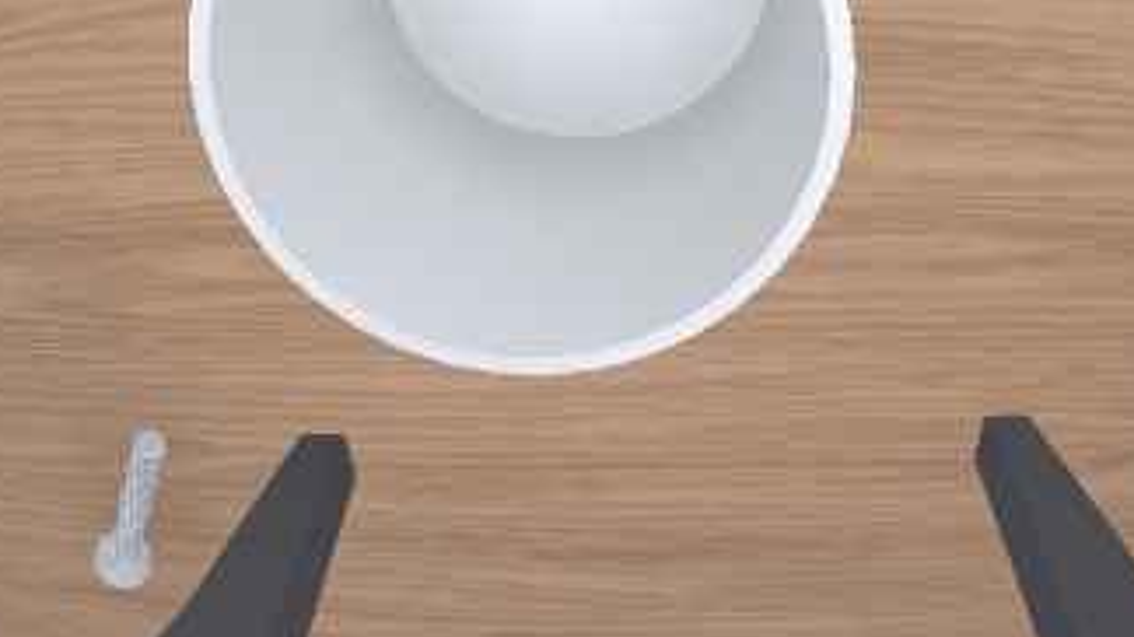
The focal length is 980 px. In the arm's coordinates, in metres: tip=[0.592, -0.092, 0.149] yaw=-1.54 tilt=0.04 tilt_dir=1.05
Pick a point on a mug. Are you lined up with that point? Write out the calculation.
Mug: pixel (523, 29)
Spot straight below the gripper: (672, 190)
Gap right in the image ~ -0.030 m
Gap up in the image ~ 0.040 m
Image right, in the arm's axes = (cos(yaw), sin(yaw)) = (cos(-1.54), sin(-1.54)) = (0.031, -1.000)
Image up, in the arm's axes = (-sin(yaw), cos(yaw)) = (1.000, 0.031)
Move = gap right * image right + gap up * image up = -0.030 * (0.031, -1.000) + 0.040 * (1.000, 0.031) = (0.039, 0.031) m
Goal = tip + move = (0.592, -0.092) + (0.039, 0.031) = (0.631, -0.061) m
Distance to move = sqrt(0.039**2 + 0.031**2) = 0.050 m
Lined up (within 0.02 m)? 0.050 >= 0.02, so no
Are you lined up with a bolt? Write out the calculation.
Bolt: pixel (127, 551)
Spot straight below the gripper: (672, 190)
Gap right in the image ~ -0.176 m
Gap up in the image ~ -0.112 m
Image right, in the arm's axes = (cos(yaw), sin(yaw)) = (cos(-1.54), sin(-1.54)) = (0.031, -1.000)
Image up, in the arm's axes = (-sin(yaw), cos(yaw)) = (1.000, 0.031)
Move = gap right * image right + gap up * image up = -0.176 * (0.031, -1.000) + (-0.112) * (1.000, 0.031) = (-0.117, 0.173) m
Goal = tip + move = (0.592, -0.092) + (-0.117, 0.173) = (0.475, 0.081) m
Distance to move = sqrt((-0.117)**2 + 0.173**2) = 0.209 m
Lined up (within 0.02 m)? 0.209 >= 0.02, so no
